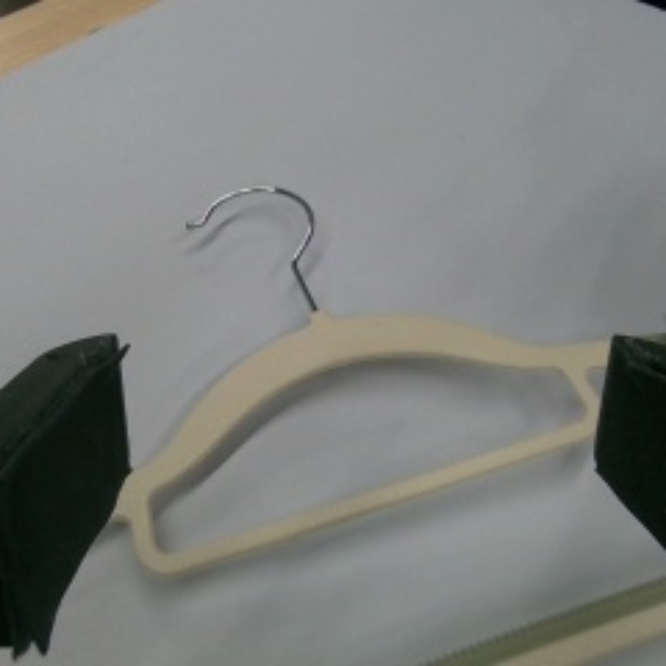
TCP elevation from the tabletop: 9 centimeters
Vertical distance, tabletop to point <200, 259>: 0 centimeters
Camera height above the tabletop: 19 centimeters
